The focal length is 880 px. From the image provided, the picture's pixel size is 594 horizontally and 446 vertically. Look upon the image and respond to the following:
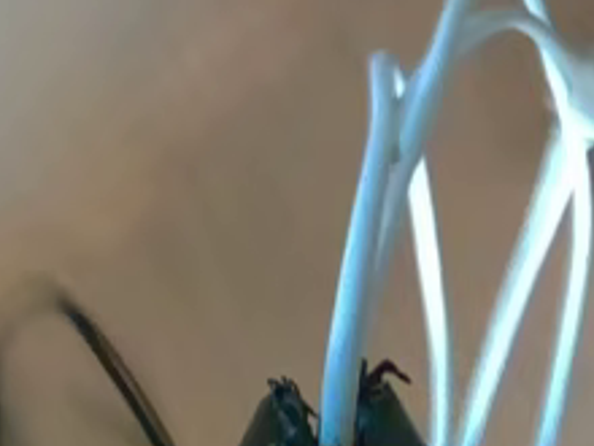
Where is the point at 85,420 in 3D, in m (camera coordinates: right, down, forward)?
(-0.093, 0.086, 0.395)

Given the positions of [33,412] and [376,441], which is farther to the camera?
[33,412]

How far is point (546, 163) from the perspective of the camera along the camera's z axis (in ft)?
0.67

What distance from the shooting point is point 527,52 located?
0.664ft

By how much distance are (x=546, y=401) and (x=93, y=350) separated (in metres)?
0.22

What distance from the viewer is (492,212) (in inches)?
8.60

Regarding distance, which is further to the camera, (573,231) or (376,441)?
(573,231)

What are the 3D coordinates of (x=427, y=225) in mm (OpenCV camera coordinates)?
(35, 0, 234)

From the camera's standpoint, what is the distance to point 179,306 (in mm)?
326

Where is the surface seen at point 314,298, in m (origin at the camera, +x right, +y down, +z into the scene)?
(0.006, 0.023, 0.272)

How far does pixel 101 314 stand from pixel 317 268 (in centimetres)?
13.5

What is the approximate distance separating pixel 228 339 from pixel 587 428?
134 millimetres

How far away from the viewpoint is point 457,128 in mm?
221

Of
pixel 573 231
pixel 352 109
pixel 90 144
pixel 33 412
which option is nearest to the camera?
pixel 573 231

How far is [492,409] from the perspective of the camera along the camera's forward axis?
0.757 ft

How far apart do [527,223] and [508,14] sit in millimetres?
50

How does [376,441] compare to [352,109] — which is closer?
[376,441]

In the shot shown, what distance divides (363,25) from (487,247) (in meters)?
0.07

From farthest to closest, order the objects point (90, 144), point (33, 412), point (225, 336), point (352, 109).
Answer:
1. point (33, 412)
2. point (90, 144)
3. point (225, 336)
4. point (352, 109)

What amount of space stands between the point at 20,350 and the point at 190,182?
0.575 ft

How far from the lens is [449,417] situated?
24.2cm

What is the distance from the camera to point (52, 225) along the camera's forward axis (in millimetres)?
385

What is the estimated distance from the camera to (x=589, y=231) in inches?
7.89
